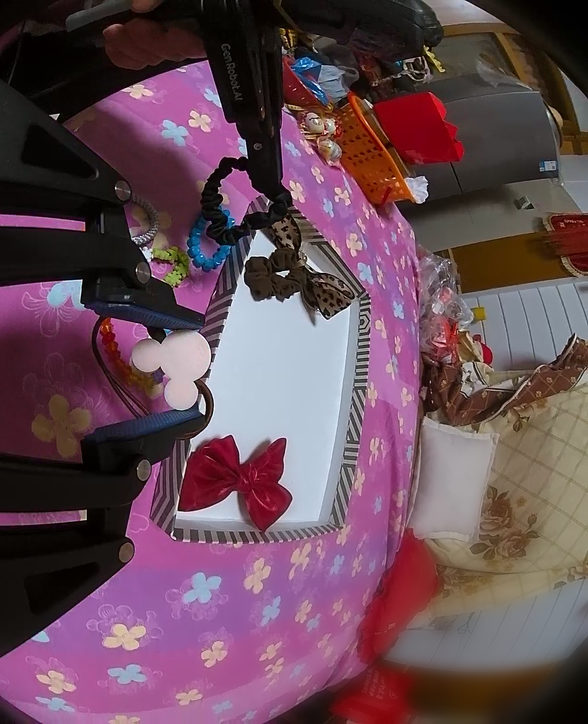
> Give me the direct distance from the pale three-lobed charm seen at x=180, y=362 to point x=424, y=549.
approx. 0.943 m
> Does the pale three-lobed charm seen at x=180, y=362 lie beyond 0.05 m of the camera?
yes
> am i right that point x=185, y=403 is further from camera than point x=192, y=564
no
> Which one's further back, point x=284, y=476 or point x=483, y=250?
point x=483, y=250
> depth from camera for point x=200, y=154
approx. 0.235 m
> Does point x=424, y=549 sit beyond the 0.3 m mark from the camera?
yes
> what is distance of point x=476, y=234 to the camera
approx. 1.129 m
